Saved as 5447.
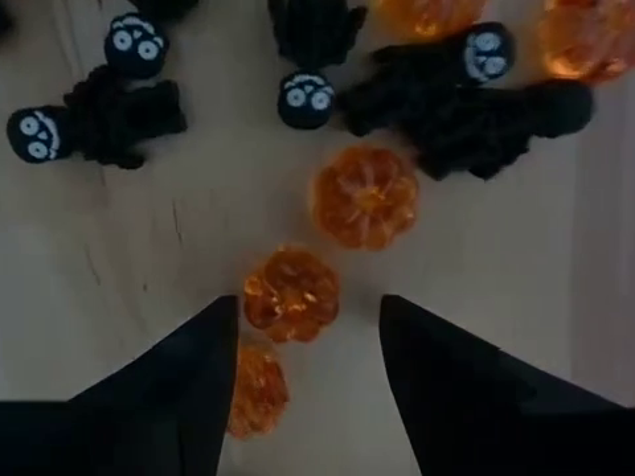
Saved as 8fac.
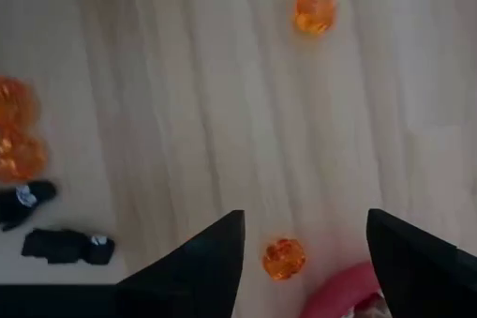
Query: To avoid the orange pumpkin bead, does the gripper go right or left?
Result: right
